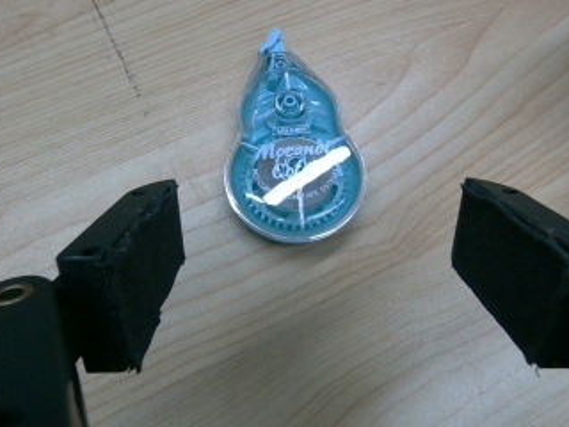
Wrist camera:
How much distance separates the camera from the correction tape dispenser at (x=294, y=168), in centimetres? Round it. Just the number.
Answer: 14
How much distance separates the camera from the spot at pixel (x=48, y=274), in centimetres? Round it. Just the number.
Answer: 14
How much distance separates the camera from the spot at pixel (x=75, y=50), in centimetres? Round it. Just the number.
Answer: 17
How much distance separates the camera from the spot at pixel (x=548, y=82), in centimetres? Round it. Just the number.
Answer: 18
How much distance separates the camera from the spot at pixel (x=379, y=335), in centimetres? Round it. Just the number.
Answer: 13
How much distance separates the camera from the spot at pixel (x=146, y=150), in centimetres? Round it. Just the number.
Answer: 16
